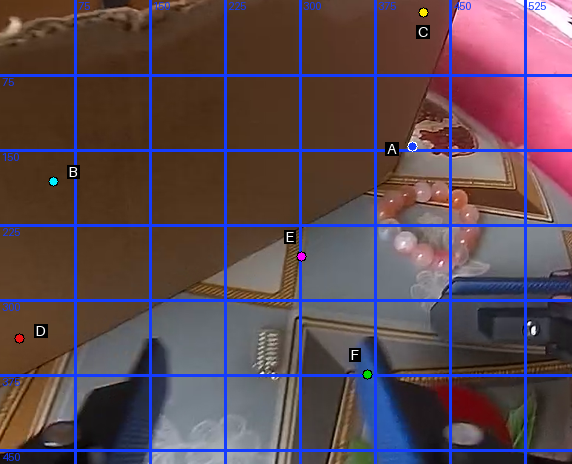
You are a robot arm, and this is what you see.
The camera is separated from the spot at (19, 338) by 0.12 metres.
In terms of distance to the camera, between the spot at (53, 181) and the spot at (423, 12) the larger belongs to the spot at (423, 12).
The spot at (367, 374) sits 0.11 metres from the camera.
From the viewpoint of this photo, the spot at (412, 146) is 0.24 metres away.
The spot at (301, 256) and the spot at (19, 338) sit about 0.11 metres from each other.
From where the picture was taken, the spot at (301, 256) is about 0.18 metres away.
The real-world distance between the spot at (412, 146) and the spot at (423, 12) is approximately 0.11 metres.
